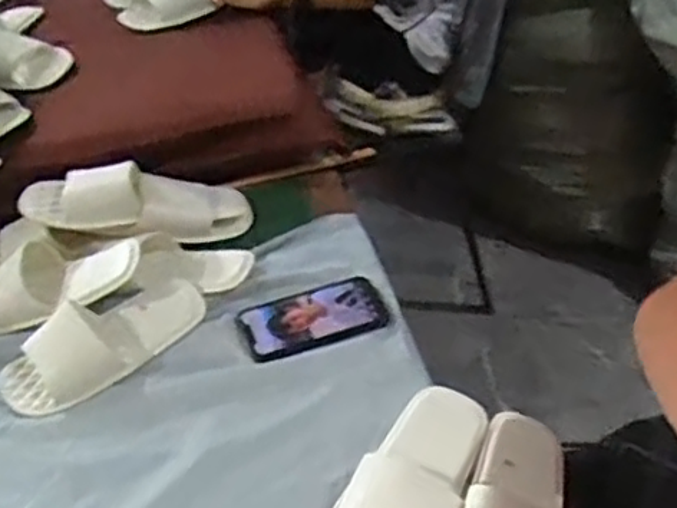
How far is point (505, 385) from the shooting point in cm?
152.7

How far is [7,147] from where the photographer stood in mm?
1047

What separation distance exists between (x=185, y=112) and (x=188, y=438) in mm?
489

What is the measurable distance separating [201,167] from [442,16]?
0.51 metres

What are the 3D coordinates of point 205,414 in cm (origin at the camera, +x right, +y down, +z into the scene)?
(-13.2, 15.9, 82.6)

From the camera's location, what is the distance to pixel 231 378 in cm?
84.7

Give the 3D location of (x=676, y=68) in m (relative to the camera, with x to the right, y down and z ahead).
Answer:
(0.573, -0.316, 1.450)

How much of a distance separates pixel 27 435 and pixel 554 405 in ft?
3.19

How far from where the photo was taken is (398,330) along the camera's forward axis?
0.88 metres

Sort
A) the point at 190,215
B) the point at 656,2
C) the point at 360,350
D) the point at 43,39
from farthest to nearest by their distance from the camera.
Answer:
the point at 656,2
the point at 43,39
the point at 190,215
the point at 360,350

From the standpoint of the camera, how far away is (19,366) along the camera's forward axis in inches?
34.19

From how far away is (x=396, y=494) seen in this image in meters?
0.71

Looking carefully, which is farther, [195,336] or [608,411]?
[608,411]

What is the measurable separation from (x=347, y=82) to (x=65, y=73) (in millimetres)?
494

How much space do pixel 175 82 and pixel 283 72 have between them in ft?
0.50

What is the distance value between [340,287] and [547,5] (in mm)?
858

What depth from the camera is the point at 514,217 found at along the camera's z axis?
1.74 m

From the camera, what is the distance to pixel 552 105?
161.1 cm

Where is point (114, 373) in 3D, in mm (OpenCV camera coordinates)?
(-231, 123, 846)

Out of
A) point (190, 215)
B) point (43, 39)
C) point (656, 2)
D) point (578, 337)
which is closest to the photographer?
point (190, 215)

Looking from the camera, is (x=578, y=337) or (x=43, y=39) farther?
(x=578, y=337)

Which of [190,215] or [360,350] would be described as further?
[190,215]

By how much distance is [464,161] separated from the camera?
1729mm
